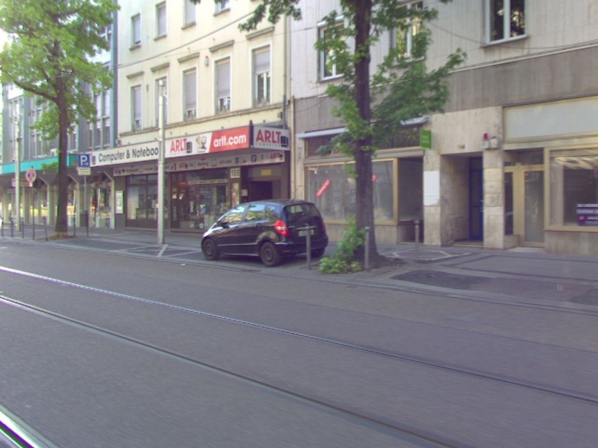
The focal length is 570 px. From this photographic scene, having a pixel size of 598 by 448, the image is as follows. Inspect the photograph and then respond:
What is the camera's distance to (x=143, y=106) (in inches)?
1142

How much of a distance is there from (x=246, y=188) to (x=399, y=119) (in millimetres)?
12468

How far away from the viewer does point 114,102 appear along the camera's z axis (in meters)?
31.7

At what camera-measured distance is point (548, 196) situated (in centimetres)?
1362

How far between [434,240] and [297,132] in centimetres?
694

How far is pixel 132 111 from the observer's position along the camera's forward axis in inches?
1190

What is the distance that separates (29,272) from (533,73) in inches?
522

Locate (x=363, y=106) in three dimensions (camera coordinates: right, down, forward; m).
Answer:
(1.45, -2.55, 12.43)

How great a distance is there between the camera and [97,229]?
3435cm

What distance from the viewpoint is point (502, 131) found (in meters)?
14.4

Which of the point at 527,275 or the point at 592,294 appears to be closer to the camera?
the point at 592,294

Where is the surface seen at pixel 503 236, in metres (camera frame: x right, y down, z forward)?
(5.40, 0.33, 14.55)

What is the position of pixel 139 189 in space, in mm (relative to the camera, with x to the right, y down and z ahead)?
(-7952, -1712, 29384)

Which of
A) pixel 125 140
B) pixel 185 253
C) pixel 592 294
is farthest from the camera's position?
pixel 125 140

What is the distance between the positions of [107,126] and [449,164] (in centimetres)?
2344

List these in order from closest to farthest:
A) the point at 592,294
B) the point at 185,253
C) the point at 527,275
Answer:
1. the point at 592,294
2. the point at 527,275
3. the point at 185,253

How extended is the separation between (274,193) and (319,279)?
12453 millimetres

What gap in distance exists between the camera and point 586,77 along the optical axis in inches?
500

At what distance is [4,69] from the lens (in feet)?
80.4

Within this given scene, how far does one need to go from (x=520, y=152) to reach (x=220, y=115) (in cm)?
1402

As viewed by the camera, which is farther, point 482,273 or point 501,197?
point 501,197

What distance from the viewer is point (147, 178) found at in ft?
94.8

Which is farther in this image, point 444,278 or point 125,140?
point 125,140
